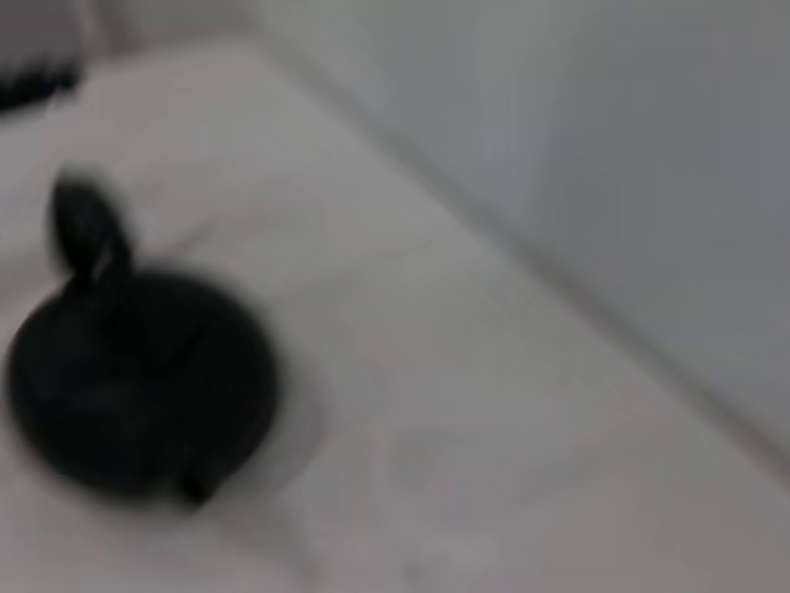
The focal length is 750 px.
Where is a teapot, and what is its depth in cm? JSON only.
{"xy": [137, 384], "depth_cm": 30.5}
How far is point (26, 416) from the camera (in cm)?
30.8
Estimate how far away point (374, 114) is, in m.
0.564
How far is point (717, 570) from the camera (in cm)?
31.7
